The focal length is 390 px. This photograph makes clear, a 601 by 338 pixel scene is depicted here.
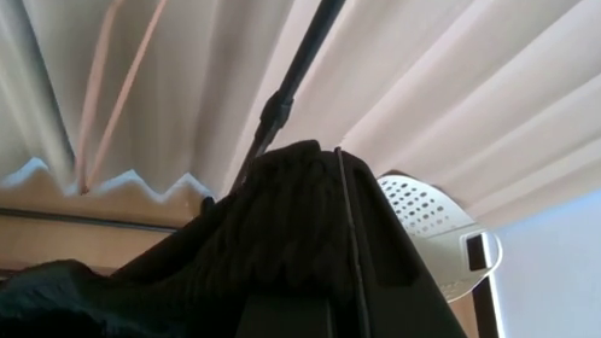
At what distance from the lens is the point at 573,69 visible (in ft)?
2.423

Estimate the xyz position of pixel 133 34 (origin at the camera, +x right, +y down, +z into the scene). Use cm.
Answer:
(-28.7, -23.0, 66.3)

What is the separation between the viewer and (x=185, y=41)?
0.669 metres

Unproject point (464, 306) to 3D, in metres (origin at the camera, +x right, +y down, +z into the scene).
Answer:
(0.603, 0.507, 1.412)

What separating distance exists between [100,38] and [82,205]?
2.065ft

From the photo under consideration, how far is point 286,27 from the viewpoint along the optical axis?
0.576 metres

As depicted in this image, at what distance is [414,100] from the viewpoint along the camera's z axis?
2.652 ft

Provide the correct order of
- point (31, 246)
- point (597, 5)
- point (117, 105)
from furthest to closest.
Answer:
point (31, 246)
point (117, 105)
point (597, 5)

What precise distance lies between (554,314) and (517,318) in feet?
0.445

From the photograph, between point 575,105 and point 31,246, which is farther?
point 31,246

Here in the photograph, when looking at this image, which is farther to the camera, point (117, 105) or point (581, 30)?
point (117, 105)

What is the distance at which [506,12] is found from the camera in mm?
619

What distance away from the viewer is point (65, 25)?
615 mm

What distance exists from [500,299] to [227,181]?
3.320ft

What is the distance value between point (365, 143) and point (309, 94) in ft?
0.636

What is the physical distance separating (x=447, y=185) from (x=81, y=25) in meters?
0.987

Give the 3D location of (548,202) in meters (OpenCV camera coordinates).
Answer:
(0.749, 0.101, 1.164)

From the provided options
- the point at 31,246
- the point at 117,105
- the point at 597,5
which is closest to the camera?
the point at 597,5

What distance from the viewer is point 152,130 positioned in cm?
89.1

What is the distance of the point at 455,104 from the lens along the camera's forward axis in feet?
2.686

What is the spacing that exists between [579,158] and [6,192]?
1546 millimetres

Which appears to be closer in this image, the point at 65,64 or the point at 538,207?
the point at 65,64

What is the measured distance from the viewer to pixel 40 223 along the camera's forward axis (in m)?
1.051
